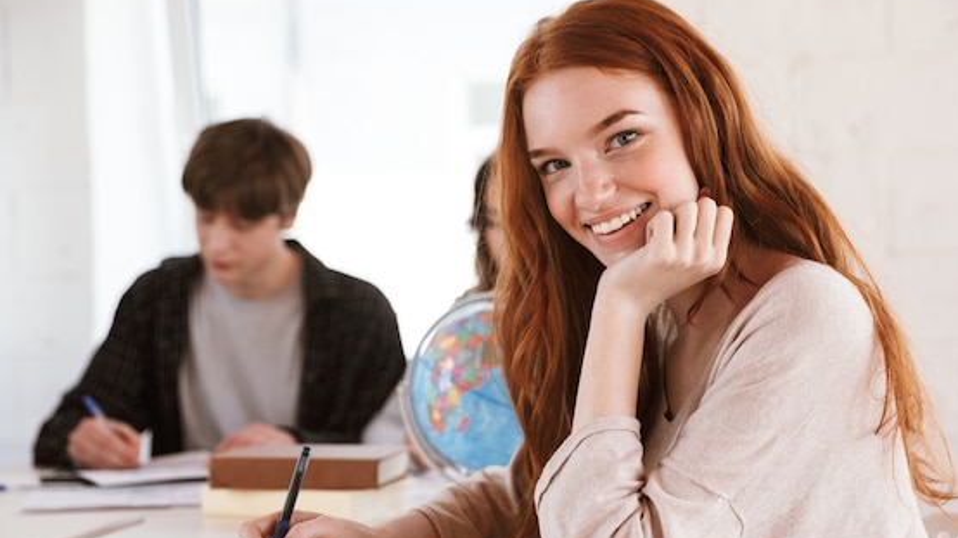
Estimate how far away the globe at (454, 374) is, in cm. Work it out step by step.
Endpoints: (462, 297), (498, 466)
Real span: about 24.2 cm
Apparent span = sqrt((498 - 462)^2 + (466 - 297)^2) = 173 px
Focal length: about 1200 px
Depth = focal length * real span / apparent span = 1200 * 24.2 / 173 = 167.9 cm
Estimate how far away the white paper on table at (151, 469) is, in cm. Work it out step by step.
Endpoints: (77, 475), (208, 464)
Real span: about 21.4 cm
Apparent span = sqrt((208 - 77)^2 + (475 - 464)^2) = 131 px
Depth = focal length * real span / apparent span = 1200 * 21.4 / 131 = 196.0 cm
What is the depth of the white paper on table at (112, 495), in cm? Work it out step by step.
Endpoints: (21, 502), (200, 493)
Real span: about 26.8 cm
Apparent span = sqrt((200 - 21)^2 + (502 - 493)^2) = 179 px
Depth = focal length * real span / apparent span = 1200 * 26.8 / 179 = 179.7 cm
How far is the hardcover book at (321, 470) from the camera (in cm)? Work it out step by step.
Endpoints: (208, 468), (409, 466)
Real span: about 27.1 cm
Apparent span = sqrt((409 - 208)^2 + (468 - 466)^2) = 201 px
Depth = focal length * real span / apparent span = 1200 * 27.1 / 201 = 161.8 cm
